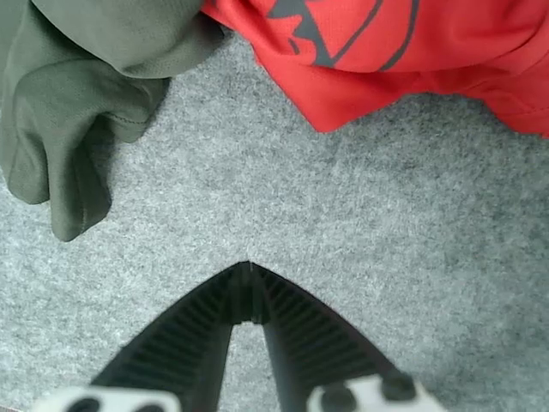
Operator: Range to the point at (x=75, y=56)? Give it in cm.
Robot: Its depth is about 18.1 cm.
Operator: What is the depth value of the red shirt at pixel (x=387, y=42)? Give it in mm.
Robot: Somewhere near 161 mm.
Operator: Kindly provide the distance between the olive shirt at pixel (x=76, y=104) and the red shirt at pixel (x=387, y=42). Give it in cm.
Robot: About 13.8 cm.
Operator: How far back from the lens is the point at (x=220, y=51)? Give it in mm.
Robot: 207 mm.
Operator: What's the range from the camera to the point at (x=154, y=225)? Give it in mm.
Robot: About 234 mm.
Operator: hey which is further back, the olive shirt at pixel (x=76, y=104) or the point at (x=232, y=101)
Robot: The point at (x=232, y=101) is further.
